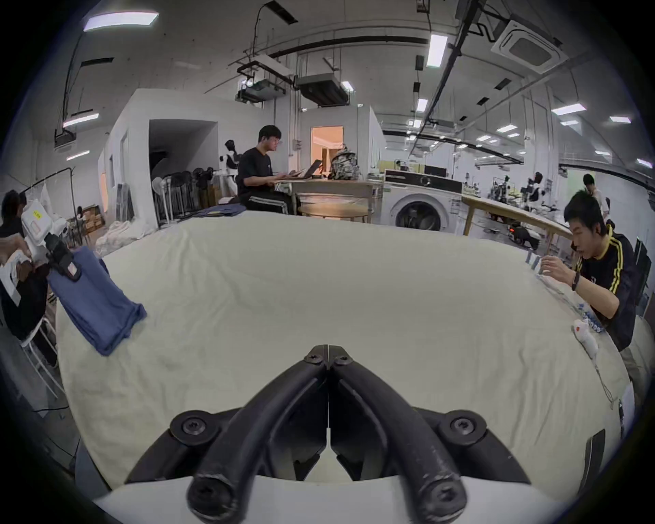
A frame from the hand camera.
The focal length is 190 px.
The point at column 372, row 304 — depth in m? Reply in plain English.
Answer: By my estimate, the point at column 372, row 304 is 0.37 m from the camera.
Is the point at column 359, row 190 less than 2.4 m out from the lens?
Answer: yes
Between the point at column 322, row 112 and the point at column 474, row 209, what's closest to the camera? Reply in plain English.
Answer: Of the point at column 322, row 112 and the point at column 474, row 209, the camera is closer to the point at column 474, row 209.
